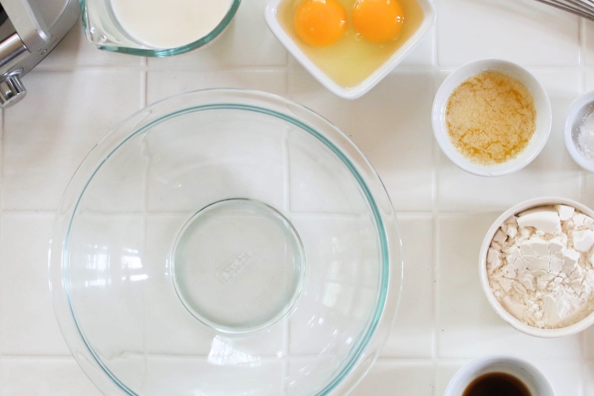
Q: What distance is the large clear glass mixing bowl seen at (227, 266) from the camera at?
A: Somewhere near 23.6 in.
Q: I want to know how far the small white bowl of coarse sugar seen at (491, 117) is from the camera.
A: Approximately 23.5 in.
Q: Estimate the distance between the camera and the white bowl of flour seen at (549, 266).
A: About 22.6 in.
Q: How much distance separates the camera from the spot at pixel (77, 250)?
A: Maybe 22.8 in.
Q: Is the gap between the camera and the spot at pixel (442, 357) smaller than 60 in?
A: yes
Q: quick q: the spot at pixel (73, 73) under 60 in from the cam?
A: yes
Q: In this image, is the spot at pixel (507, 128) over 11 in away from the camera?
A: yes
